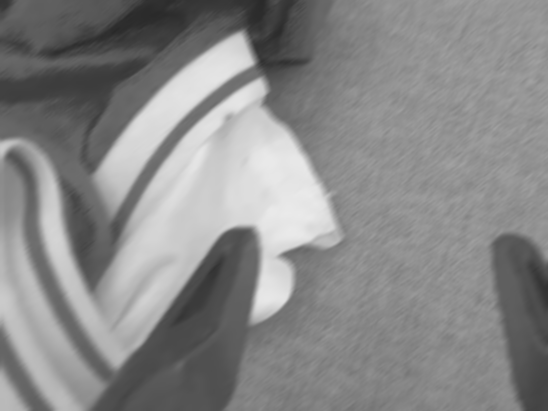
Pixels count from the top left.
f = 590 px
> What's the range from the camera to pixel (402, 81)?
roughly 7.2 inches
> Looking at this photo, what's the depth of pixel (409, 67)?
roughly 7.3 inches
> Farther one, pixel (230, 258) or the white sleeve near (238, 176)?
the white sleeve near (238, 176)
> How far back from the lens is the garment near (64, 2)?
roughly 5.5 inches
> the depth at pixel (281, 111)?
roughly 7.6 inches
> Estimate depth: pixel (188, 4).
roughly 6.0 inches
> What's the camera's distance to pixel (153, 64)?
roughly 5.8 inches
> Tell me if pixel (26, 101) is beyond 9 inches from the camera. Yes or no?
no
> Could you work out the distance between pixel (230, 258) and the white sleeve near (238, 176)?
roughly 2.3 inches
